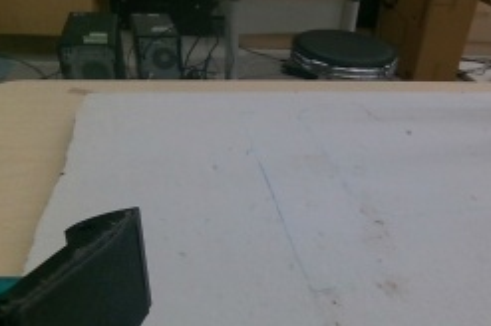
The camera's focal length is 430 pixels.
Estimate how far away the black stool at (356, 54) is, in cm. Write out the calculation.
Actual size ≈ 30.3 cm
Opposite edges: (291, 54), (396, 54)
Size in pixels = 396 - 291 = 105 px
Distance = focal length · actual size / size in pixels = 430 · 30.3 / 105 = 124.1 cm
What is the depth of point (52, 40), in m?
2.086
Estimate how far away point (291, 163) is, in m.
0.319
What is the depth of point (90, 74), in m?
1.340
